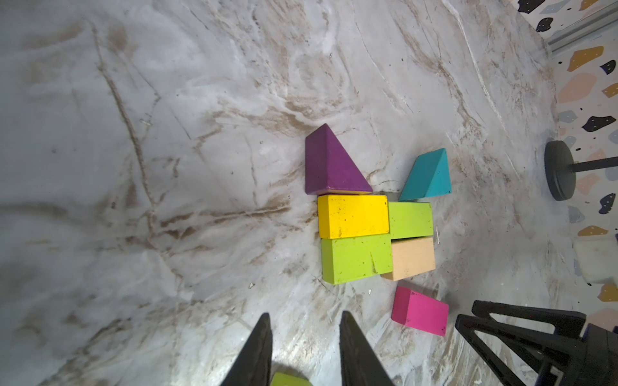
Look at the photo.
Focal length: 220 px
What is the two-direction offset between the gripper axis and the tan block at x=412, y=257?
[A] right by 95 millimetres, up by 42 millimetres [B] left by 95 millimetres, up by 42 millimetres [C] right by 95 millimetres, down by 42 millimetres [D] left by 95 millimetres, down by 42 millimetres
C

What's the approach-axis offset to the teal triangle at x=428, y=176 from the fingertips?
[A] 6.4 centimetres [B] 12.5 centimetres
B

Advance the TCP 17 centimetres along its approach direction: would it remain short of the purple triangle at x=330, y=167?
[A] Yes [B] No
B

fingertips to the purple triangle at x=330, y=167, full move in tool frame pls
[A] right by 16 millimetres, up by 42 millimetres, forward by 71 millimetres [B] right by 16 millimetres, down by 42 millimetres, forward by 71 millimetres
A

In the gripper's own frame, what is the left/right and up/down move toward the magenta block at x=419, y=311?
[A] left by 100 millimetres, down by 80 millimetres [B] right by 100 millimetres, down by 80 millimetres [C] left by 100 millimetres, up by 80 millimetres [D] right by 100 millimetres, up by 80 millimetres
B

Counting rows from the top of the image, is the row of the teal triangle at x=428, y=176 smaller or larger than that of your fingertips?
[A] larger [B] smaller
B

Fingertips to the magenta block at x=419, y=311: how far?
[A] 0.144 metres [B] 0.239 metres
A

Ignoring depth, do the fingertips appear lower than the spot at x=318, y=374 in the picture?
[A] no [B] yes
A

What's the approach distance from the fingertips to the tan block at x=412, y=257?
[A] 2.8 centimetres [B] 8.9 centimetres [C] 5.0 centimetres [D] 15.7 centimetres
B

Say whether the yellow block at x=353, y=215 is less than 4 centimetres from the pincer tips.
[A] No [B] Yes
A

